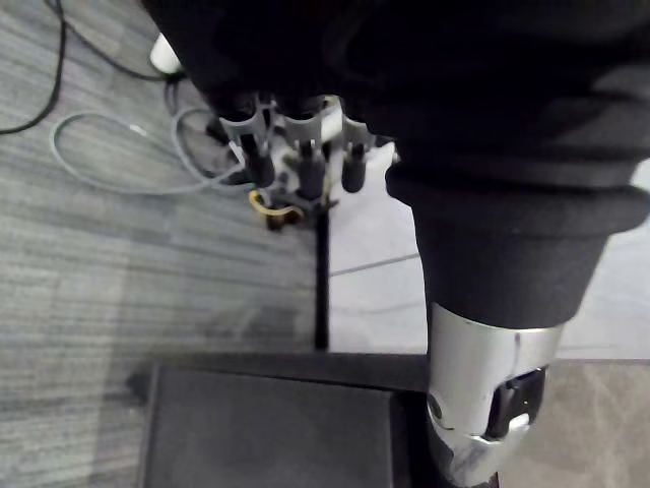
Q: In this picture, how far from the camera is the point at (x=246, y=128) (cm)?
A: 14.9
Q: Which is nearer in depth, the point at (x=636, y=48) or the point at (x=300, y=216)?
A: point at (x=636, y=48)
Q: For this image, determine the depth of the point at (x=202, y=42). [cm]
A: 6.5
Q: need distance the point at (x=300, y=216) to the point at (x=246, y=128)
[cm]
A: 65.7
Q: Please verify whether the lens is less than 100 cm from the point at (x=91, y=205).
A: Yes
